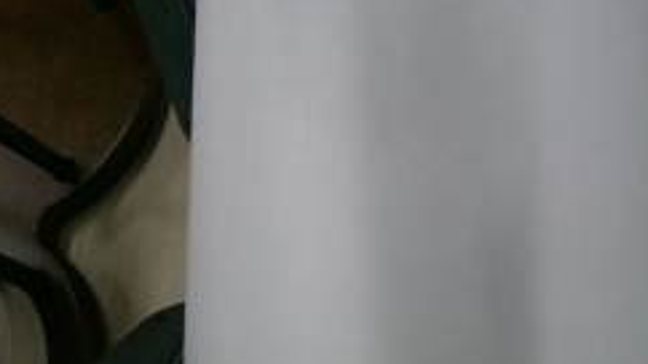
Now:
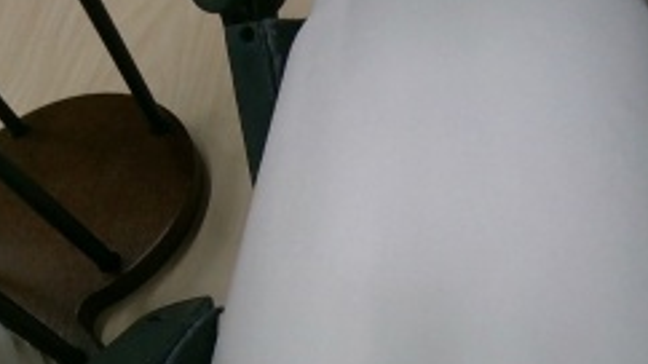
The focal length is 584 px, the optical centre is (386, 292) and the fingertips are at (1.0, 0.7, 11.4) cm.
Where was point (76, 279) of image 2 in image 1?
[30, 190]
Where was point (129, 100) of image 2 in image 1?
out of view
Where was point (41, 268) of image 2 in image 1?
out of view
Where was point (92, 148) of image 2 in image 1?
[31, 30]
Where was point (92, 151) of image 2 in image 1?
[31, 34]
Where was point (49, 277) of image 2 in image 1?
[1, 187]
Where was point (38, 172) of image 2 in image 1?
out of view
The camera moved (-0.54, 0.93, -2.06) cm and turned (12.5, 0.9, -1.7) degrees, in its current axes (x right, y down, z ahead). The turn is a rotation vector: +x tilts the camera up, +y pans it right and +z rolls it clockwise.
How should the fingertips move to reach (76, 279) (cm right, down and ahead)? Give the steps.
Match in image 1: (30, 190)
Lens distortion: small
With the camera's turn undone = (30, 190) rotated by (-12.5, -0.9, 1.7) degrees = (24, 308)
Disparity in x = 24 − 76 = -52 px
Pixels from centre = 24 − 386 = -362 px
Depth = (focal length × move right − pixels from centre × move ahead) ÷ disparity = (584 × (-0.54) − (-362) × (-2.06)) ÷ (-52) = (-315.36 − 745.72) ÷ (-52) = -1061.08 ÷ (-52) = 20.4 cm
Right of the camera = (x − centre x) × depth ÷ focal length = (76 − 386) × 20.4 ÷ 584 = -10.8 cm
Down from the camera = (y − centre y) × depth ÷ focal length = (279 − 292) × 20.4 ÷ 584 = -0.5 cm
From the fingertips = (right, down, depth) − fingertips = (-10.8, -0.5, 20.4) − (1.0, 0.7, 11.4) = (-11.8, -1.2, 9.0) cm
Between the fingers? no
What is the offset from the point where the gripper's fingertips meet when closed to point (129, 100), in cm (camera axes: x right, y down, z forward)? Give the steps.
Match in image 1: out of view, so can't triangulate
Depth by eye ≈ 24.8 cm
Right of the camera = (x − centre x) × depth ÷ focal length = (129 − 386) × 24.8 ÷ 584 = -10.9 cm
Down from the camera = (y − centre y) × depth ÷ focal length = (100 − 292) × 24.8 ÷ 584 = -8.2 cm
From the fingertips = (right, down, depth) − fingertips = (-10.9, -8.2, 24.8) − (1.0, 0.7, 11.4) = (-11.9, -8.9, 13.4) cm
Between the fingers? no
